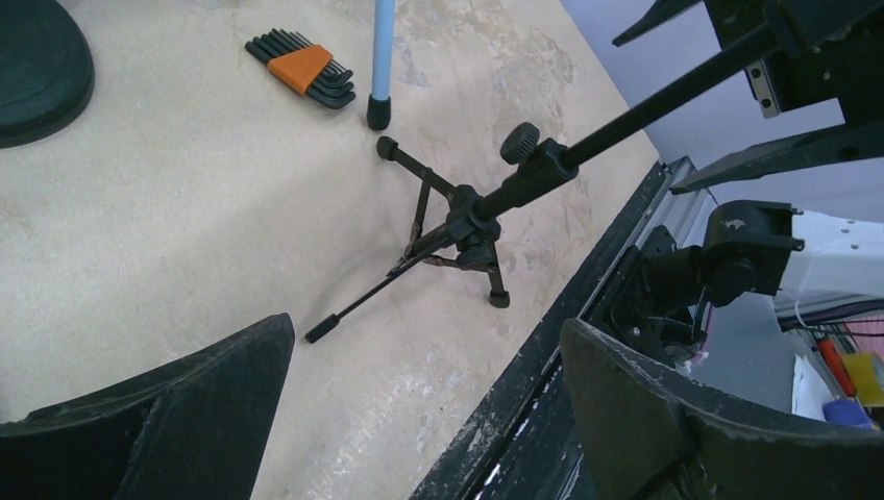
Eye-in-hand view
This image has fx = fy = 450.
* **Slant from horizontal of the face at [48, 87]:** 10°
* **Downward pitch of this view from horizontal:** 50°
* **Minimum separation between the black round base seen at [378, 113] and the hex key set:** 13 millimetres
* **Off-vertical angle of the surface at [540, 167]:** 2°
